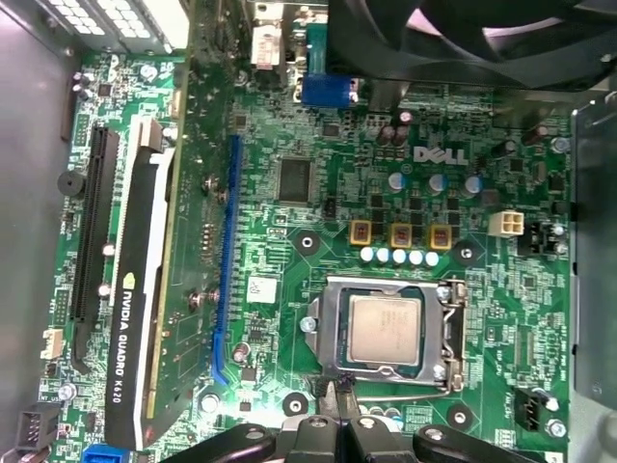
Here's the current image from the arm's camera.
closer: the black fan at pixel (482, 40) or the green motherboard at pixel (318, 125): The black fan.
distance between the cpu at pixel (385, 329) and the black fan at pixel (482, 40): 11.8 cm.
the graphics card at pixel (145, 289) depth (from camera): 10.9 cm.
Euclidean distance the graphics card at pixel (145, 289) to the green motherboard at pixel (318, 125): 11.6 cm.
